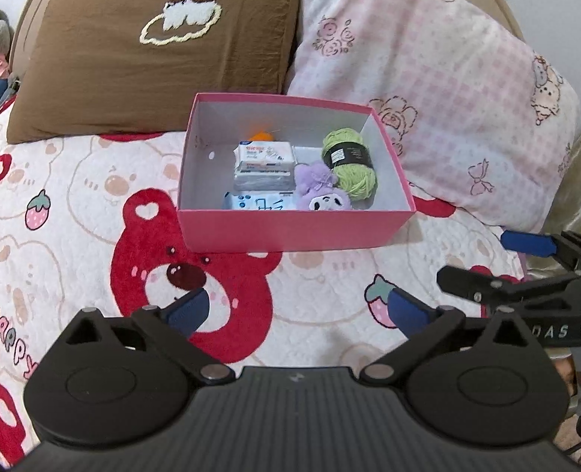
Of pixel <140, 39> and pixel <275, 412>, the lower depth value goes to pixel <275, 412>.
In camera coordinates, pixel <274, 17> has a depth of 13.7 inches.
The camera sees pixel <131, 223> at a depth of 14.1 inches.
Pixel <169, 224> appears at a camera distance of 14.6 inches.
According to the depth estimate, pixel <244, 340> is 12.5 inches from the camera.
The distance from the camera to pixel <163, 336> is 3.0 inches.
